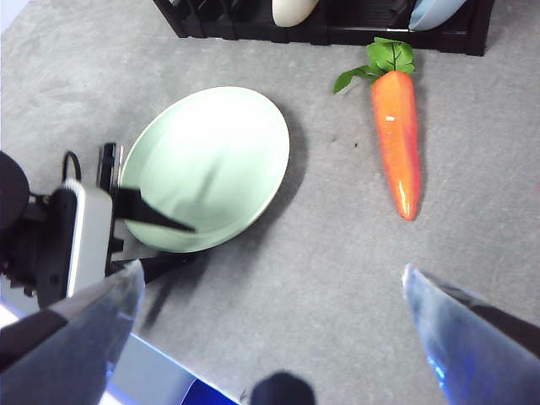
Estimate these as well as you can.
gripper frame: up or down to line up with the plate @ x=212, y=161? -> Go down.
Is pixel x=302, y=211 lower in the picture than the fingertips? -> No.
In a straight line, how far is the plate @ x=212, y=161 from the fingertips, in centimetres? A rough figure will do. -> Close to 31 cm.
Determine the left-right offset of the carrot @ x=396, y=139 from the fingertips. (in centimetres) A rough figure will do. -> Maybe 10 cm right.
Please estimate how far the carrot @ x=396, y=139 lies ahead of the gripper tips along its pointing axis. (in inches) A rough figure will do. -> 8 in more.
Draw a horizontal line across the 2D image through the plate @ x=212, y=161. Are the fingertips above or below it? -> The fingertips appear below the plate @ x=212, y=161 in the 2D image.
